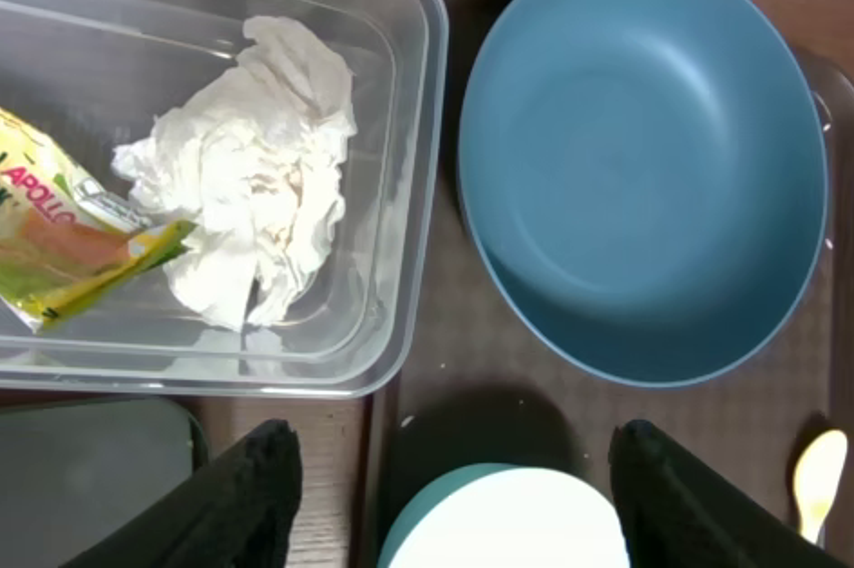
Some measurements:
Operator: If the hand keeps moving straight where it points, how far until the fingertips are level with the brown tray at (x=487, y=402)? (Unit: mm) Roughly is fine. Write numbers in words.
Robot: one hundred fifty-three millimetres
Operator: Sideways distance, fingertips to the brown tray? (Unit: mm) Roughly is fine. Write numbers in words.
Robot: seventeen millimetres to the right
